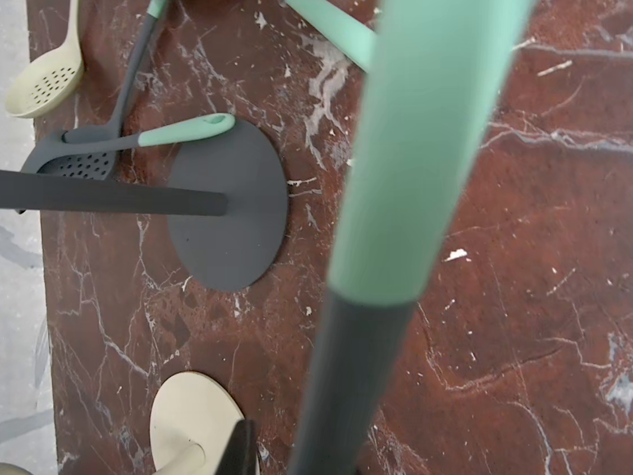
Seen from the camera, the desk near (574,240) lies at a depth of 20.7 centimetres.
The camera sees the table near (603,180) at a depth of 19.9 centimetres.
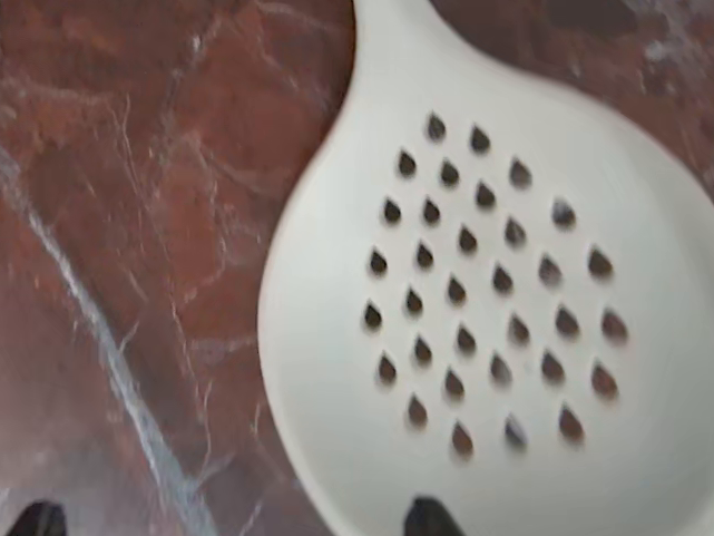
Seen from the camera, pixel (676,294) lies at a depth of 17.0 centimetres.
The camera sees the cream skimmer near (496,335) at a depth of 19.5 centimetres.
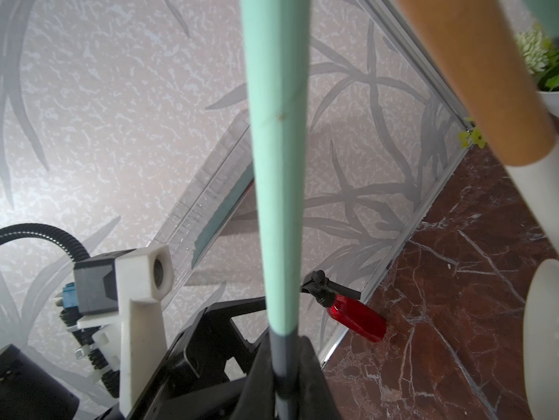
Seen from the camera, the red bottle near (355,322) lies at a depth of 39.0 centimetres.
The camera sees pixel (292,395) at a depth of 7.1 centimetres.
